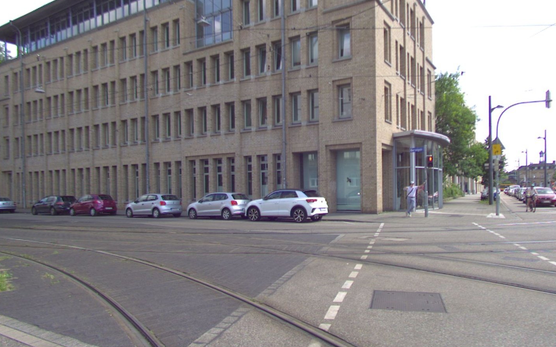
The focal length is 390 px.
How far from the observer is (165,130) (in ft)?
99.3

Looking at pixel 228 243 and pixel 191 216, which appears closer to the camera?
pixel 228 243

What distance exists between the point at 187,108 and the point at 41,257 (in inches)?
784

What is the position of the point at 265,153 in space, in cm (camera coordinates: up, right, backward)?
(123, -72, -2452)

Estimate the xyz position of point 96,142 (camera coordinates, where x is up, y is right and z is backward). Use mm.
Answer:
(2543, -15585, -35250)

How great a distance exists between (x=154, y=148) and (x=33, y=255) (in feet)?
69.9

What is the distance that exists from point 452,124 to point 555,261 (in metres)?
26.6

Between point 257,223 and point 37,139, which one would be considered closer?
point 257,223

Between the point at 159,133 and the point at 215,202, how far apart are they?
38.8 ft

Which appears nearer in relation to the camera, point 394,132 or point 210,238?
point 210,238

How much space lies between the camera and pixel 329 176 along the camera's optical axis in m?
22.0

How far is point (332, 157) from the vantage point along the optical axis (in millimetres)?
22385

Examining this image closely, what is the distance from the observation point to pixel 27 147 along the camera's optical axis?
1632 inches

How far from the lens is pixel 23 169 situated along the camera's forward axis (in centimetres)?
4185

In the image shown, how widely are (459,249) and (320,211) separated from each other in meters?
9.22

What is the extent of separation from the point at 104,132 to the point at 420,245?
102 ft

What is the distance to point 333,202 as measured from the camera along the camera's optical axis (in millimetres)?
22259

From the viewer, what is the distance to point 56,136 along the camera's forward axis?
127ft

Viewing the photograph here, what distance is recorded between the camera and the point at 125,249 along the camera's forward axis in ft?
34.3

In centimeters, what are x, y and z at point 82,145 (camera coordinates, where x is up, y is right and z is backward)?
(237, -1750, -3678)

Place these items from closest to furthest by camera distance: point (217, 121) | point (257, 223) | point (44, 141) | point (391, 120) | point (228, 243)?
point (228, 243)
point (257, 223)
point (391, 120)
point (217, 121)
point (44, 141)

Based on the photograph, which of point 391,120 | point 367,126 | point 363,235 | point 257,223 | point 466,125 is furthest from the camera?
point 466,125

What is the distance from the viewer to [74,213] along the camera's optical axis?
2829cm
